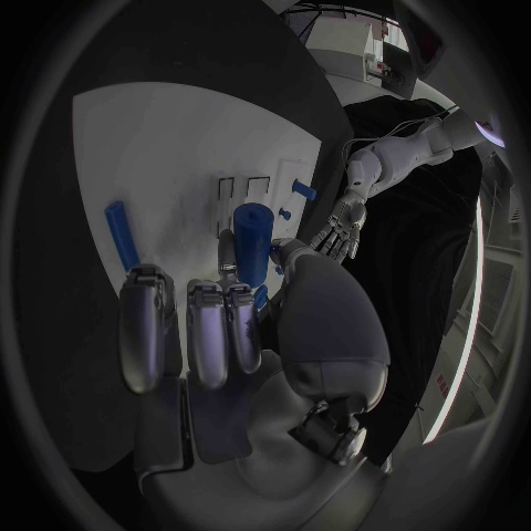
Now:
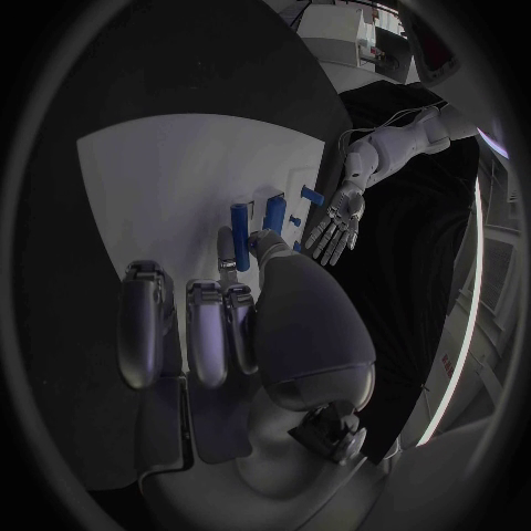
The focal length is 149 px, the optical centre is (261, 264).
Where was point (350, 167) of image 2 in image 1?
[352, 175]
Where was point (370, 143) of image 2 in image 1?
[372, 152]
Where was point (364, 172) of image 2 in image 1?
[366, 180]
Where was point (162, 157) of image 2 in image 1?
[145, 133]
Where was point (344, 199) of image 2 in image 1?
[345, 208]
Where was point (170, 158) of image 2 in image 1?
[155, 135]
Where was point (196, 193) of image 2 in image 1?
[180, 175]
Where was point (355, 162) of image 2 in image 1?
[357, 170]
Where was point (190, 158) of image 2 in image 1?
[176, 138]
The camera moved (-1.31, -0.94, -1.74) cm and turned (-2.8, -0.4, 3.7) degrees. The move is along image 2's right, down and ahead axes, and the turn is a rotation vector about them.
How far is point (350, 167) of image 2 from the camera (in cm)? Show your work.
In image 1: (352, 175)
Lens distortion: too large to triangulate
Depth by eye ≈ 32.0 cm
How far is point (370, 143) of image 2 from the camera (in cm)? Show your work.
In image 1: (372, 152)
Lens distortion: too large to triangulate
Depth by eye ≈ 31.5 cm
